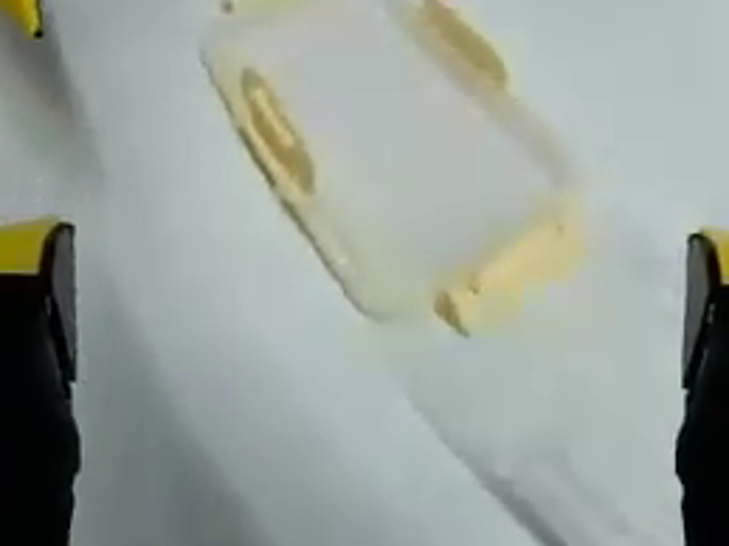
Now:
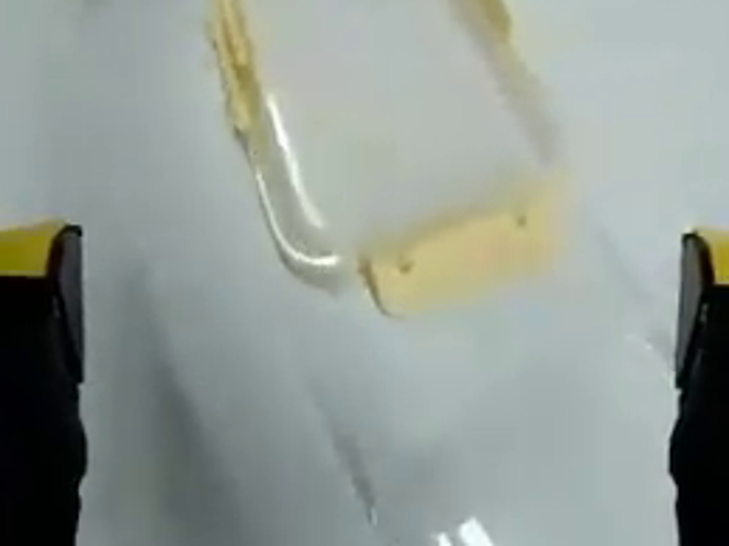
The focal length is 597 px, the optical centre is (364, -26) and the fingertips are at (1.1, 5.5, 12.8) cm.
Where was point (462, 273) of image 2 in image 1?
[522, 285]
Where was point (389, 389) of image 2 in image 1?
[480, 399]
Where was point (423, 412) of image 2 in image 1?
[513, 412]
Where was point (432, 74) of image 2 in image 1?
[447, 129]
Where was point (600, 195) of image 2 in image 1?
[618, 202]
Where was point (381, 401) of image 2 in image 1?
[475, 410]
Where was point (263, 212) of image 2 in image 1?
[330, 270]
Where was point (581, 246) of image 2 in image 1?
[612, 245]
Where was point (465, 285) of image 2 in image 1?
[527, 295]
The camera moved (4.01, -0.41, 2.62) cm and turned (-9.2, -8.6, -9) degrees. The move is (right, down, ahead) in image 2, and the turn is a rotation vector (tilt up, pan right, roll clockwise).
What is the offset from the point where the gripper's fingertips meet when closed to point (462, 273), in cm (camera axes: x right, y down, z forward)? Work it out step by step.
Same point in image 1: (522, 285)
Lens distortion: significant, but it mostly cancels in the depth
With the camera's turn undone = (522, 285) rotated by (9.2, 8.6, 9) degrees = (564, 209)
Disparity in x = 564 − 462 = 102 px
Pixels from centre = 564 − 364 = 200 px
Depth = (focal length × move right − pixels from centre × move ahead) / disparity = (597 × 4.01 − 200 × 2.62) / 102 = (2393.97 − 524) / 102 = 1869.97 / 102 = 18.3 cm
Right of the camera ≈ 3.3 cm
Down from the camera ≈ 10.2 cm
Offset = (right, down, depth) − fingertips = (3.3, 10.2, 18.3) − (1.1, 5.5, 12.8) = (2.2, 4.7, 5.5) cm
Would the fingertips close on that exact spot? no
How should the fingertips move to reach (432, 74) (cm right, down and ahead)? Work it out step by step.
Same point in image 1: (447, 129)
Lens distortion: small
With the camera's turn undone = (447, 129) rotated by (9.2, 8.6, 9) degrees = (519, 51)
Disparity in x = 519 − 432 = 87 px
Pixels from centre = 519 − 364 = 155 px
Depth = (focal length × move right − pixels from centre × move ahead) / disparity = (597 × 4.01 − 155 × 2.62) / 87 = (2393.97 − 406.1) / 87 = 1987.87 / 87 = 22.8 cm
Right of the camera = (x − centre x) × depth / focal length = (432 − 364) × 22.8 / 597 = 2.6 cm
Down from the camera = (y − centre y) × depth / focal length = (74 − (-26)) × 22.8 / 597 = 3.8 cm
Offset = (right, down, depth) − fingertips = (2.6, 3.8, 22.8) − (1.1, 5.5, 12.8) = (1.5, -1.7, 10.0) cm
Would the fingertips close on that exact spot? no
